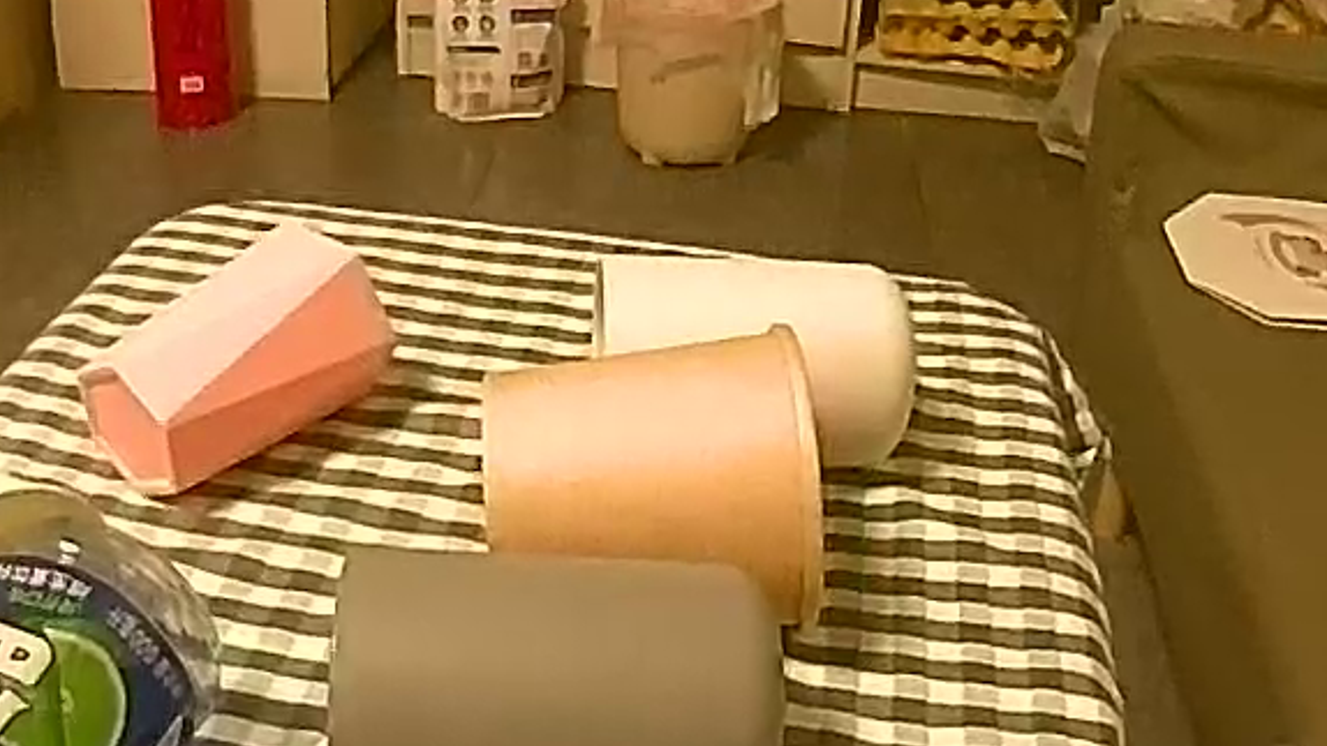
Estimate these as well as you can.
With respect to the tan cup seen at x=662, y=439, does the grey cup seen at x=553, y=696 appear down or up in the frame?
down
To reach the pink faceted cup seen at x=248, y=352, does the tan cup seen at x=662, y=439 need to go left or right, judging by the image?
left
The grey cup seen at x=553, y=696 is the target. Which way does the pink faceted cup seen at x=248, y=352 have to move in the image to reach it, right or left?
right
